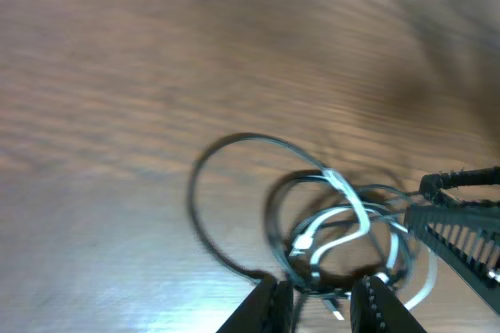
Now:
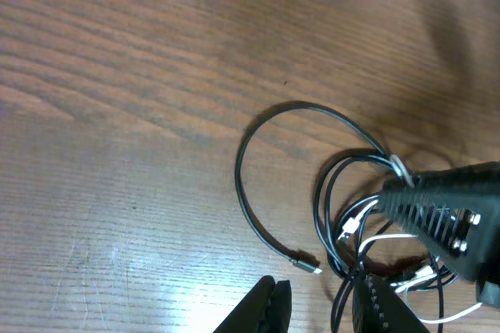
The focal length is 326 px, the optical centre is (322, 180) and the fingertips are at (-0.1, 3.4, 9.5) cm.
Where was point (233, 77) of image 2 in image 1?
[180, 117]
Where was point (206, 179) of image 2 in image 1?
[161, 212]
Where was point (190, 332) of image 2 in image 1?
out of view
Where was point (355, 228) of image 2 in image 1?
[309, 244]
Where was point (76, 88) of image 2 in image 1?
[32, 140]
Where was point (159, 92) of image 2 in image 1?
[111, 137]
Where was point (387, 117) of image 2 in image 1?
[328, 140]
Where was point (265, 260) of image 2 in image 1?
[225, 282]
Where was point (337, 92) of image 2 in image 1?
[279, 122]
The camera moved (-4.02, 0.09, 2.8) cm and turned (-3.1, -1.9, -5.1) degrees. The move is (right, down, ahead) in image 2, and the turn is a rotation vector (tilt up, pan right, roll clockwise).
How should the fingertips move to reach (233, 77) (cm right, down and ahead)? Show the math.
Match in image 1: (180, 117)
Lens distortion: small
Without the rotation = (180, 117) rotated by (3.1, 1.9, 5.1) degrees = (198, 88)
Parallax in x = 198 − 233 = -35 px
Pixels from centre = 198 − 322 = -124 px
Depth = (focal length × move right − pixels from centre × move ahead) ÷ parallax = (326 × (-4.02) − (-124) × 2.8) ÷ (-35) = (-1310.52 − (-347.2)) ÷ (-35) = -963.32 ÷ (-35) = 27.5 cm
Right of the camera = (x − centre x) × depth ÷ focal length = (233 − 322) × 27.5 ÷ 326 = -7.5 cm
Down from the camera = (y − centre y) × depth ÷ focal length = (77 − 180) × 27.5 ÷ 326 = -8.7 cm
From the fingertips = (right, down, depth) − fingertips = (-7.5, -8.7, 27.5) − (-0.1, 3.4, 9.5) = (-7.4, -12.1, 18.0) cm
Between the fingers? no
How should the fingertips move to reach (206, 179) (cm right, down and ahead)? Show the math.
Match in image 1: (161, 212)
Lens distortion: small
Without the rotation = (161, 212) rotated by (3.1, 1.9, 5.1) degrees = (173, 180)
Parallax in x = 173 − 206 = -33 px
Pixels from centre = 173 − 322 = -149 px
Depth = (focal length × move right − pixels from centre × move ahead) ÷ parallax = (326 × (-4.02) − (-149) × 2.8) ÷ (-33) = (-1310.52 − (-417.2)) ÷ (-33) = -893.32 ÷ (-33) = 27.1 cm
Right of the camera = (x − centre x) × depth ÷ focal length = (206 − 322) × 27.1 ÷ 326 = -9.6 cm
Down from the camera = (y − centre y) × depth ÷ focal length = (179 − 180) × 27.1 ÷ 326 = -0.1 cm
From the fingertips = (right, down, depth) − fingertips = (-9.6, -0.1, 27.1) − (-0.1, 3.4, 9.5) = (-9.5, -3.5, 17.6) cm
Between the fingers? no
